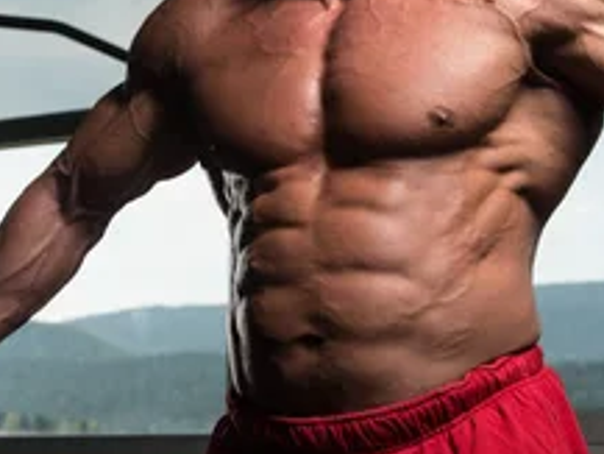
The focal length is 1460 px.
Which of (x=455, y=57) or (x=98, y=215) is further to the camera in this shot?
(x=98, y=215)

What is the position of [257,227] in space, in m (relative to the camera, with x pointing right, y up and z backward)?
(-0.05, 0.00, -1.63)

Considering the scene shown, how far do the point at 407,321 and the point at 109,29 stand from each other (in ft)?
6.53

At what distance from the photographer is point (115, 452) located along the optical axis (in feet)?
10.2

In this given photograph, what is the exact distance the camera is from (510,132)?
5.22 feet

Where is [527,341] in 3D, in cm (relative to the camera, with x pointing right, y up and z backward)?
(24, -12, -158)

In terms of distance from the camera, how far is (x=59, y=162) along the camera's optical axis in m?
1.88

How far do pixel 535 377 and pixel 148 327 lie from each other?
1729mm

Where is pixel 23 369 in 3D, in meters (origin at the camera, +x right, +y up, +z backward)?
(-0.64, -0.33, -3.40)

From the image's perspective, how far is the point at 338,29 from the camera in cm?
166

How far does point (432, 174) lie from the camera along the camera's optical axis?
5.13 ft

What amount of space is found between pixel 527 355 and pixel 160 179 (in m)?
0.55

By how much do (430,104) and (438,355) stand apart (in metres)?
0.27

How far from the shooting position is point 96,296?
3.28m

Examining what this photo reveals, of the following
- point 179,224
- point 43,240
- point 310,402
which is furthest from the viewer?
point 179,224

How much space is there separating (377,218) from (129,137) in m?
0.41

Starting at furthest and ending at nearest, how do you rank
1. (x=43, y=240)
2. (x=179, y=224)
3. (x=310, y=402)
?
(x=179, y=224) > (x=43, y=240) > (x=310, y=402)

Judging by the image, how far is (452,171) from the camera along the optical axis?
1.57m

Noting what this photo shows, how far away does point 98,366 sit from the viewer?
3.27 m

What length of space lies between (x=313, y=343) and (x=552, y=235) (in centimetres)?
128

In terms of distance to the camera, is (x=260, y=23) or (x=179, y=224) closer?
(x=260, y=23)

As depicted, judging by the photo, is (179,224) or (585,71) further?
(179,224)

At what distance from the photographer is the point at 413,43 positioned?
5.23ft
